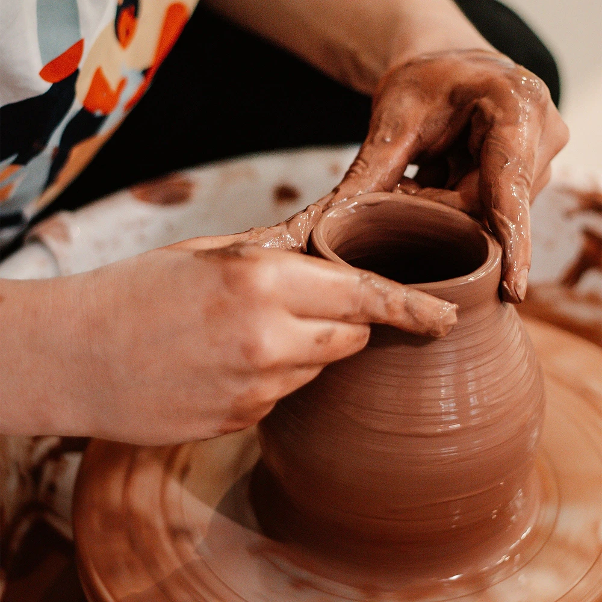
[request] Report the depth value at the wet clay vessel at (410, 416).
[reply] About 0.453 meters
[request] Report the depth value at the spot at pixel (97, 33).
[reply] About 0.582 meters
[request] Report the depth value at the spot at pixel (477, 328).
[reply] About 0.461 meters
[request] Report the depth value at the spot at pixel (431, 323).
[reply] About 0.430 meters
